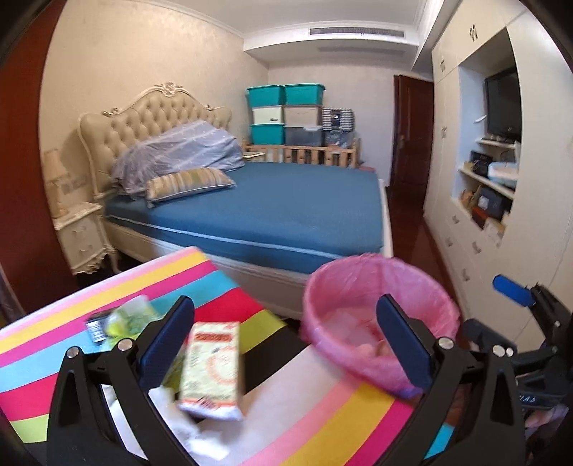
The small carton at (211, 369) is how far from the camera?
Around 0.5 feet.
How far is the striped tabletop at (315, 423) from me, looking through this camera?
It's about 0.5 feet away.
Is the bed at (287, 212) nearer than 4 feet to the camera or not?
yes
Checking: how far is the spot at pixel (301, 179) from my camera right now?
Approximately 5.1 feet.
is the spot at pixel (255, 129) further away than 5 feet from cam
yes
